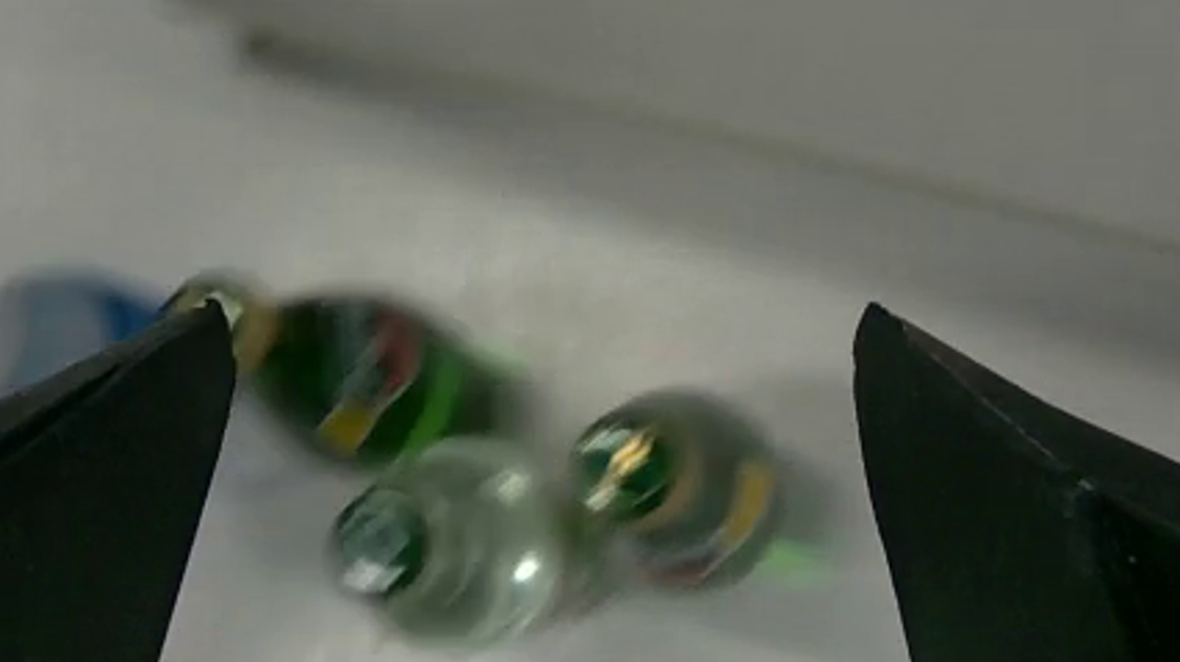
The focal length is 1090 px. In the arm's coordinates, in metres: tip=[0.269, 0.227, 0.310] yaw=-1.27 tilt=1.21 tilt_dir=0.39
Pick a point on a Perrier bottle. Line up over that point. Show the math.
Perrier bottle: at (361, 375)
Where the gripper would land: (700, 454)
Gap right in the image ≈ -0.115 m
Gap up in the image ≈ 0.030 m
Image right, in the arm's axes = (cos(yaw), sin(yaw)) = (cos(-1.27), sin(-1.27)) = (0.296, -0.955)
Image up, in the arm's axes = (-sin(yaw), cos(yaw)) = (0.955, 0.296)
Move = gap right * image right + gap up * image up = -0.115 * (0.296, -0.955) + 0.030 * (0.955, 0.296) = (-0.005, 0.119) m
New position = tip + move = (0.269, 0.227) + (-0.005, 0.119) = (0.264, 0.346) m
Length of the move = sqrt((-0.005)^2 + 0.119^2) = 0.119 m
Lined up to begin with (within 0.02 m)? 0.119 >= 0.02, so no
